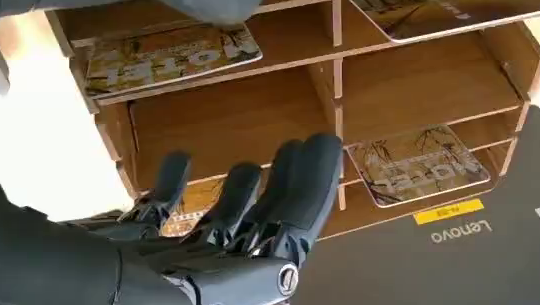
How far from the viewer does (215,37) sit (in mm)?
146

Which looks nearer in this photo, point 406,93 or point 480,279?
point 406,93

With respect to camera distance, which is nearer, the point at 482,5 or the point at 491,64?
the point at 482,5

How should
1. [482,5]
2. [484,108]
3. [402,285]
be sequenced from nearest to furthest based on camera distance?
[482,5]
[484,108]
[402,285]

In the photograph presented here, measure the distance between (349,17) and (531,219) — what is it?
0.34m

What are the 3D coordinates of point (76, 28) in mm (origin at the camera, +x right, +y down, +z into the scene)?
(-69, -44, 152)

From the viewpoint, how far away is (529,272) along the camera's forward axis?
1.279 ft

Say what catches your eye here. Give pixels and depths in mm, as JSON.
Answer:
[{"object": "rack", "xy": [426, 81], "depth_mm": 235}]

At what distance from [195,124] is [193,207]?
0.04 meters

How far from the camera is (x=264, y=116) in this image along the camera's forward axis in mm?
220

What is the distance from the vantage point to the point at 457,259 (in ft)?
1.30

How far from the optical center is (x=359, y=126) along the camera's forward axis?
22.1 cm

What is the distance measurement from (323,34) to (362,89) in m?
0.06

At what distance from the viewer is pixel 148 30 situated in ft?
0.50

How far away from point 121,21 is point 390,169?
134mm

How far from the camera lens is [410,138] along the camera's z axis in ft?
0.72

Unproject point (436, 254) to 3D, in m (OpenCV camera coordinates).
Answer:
(0.154, 0.094, 0.401)

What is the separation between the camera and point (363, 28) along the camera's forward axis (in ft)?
0.61
